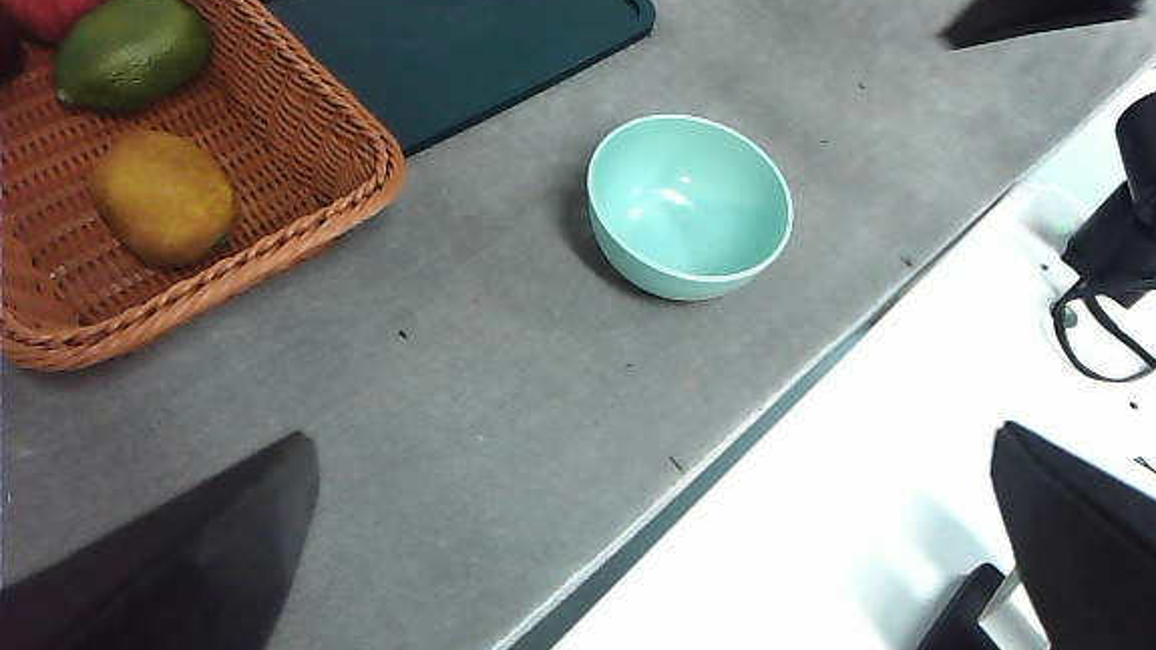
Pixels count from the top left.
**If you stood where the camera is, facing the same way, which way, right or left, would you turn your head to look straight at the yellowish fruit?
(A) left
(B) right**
A

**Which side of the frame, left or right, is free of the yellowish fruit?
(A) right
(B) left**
A

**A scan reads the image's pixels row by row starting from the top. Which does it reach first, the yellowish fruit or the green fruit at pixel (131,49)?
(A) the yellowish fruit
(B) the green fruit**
B

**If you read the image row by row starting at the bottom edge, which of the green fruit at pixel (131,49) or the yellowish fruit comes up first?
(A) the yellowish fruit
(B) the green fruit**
A

